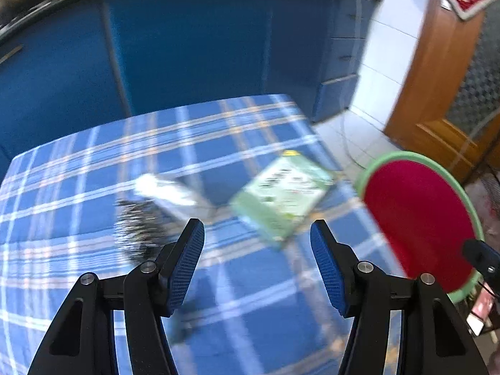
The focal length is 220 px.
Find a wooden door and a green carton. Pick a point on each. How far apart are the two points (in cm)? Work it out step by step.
Wooden door: pixel (440, 81), depth: about 75.6 cm
Green carton: pixel (282, 196), depth: about 18.9 cm
Difference across the image: about 97.1 cm
Depth difference = 75.6 - 18.9 = 56.7 cm
Straight-line distance = sqrt(difference across the image^2 + depth difference^2) = sqrt(97.1^2 + 56.7^2) = 112.4 cm
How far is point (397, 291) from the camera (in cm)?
6.2
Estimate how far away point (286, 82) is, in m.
0.84
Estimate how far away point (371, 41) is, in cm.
99.9
